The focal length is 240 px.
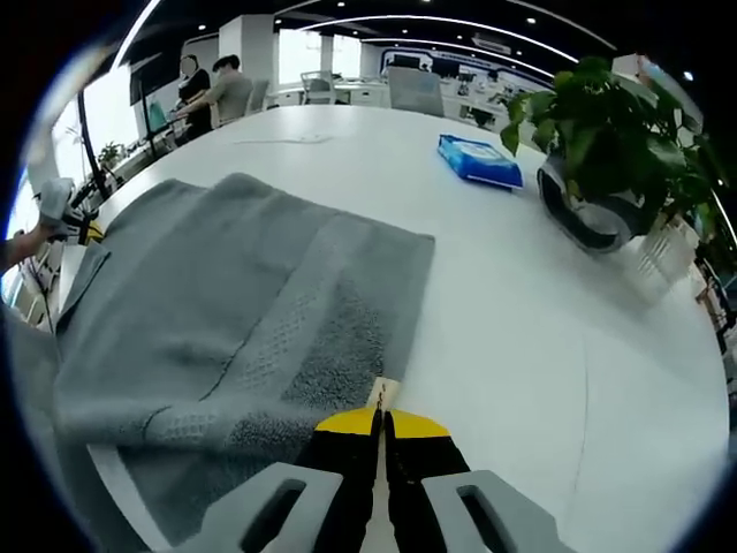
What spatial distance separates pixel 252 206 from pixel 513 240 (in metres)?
0.275

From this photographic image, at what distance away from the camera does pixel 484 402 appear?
0.120m

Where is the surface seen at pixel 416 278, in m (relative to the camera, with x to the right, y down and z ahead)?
(0.029, -0.012, 0.179)

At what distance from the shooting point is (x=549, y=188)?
25.9cm

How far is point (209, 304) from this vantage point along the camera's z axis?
0.143 metres

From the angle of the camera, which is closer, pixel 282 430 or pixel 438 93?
pixel 282 430

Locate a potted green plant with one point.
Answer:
(598, 138)

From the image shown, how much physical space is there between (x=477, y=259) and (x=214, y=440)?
0.758ft

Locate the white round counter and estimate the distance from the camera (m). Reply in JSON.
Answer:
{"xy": [541, 333], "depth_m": 0.154}

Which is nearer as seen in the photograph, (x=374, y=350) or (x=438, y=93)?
(x=374, y=350)

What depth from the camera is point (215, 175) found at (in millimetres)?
315

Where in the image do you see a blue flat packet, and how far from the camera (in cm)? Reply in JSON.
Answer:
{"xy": [478, 160], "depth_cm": 29.9}

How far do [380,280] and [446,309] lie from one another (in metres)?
0.050

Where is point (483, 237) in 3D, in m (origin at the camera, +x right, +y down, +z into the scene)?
(0.107, -0.057, 0.225)

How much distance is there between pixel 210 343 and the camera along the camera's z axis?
0.124 metres

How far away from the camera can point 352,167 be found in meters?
0.315

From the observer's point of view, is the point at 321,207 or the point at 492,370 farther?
the point at 321,207

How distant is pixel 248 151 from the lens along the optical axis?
39.0 cm

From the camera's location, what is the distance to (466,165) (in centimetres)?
30.3

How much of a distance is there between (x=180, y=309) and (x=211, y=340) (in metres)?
0.046
